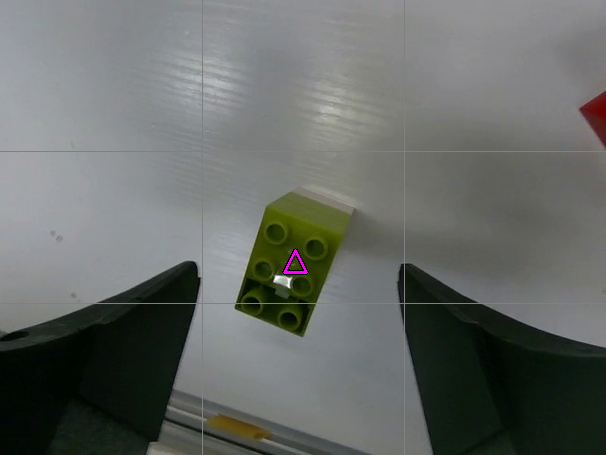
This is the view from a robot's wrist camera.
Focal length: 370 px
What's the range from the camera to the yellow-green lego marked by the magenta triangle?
approximately 14.5 centimetres
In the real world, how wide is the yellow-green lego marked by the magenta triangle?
approximately 3.1 centimetres
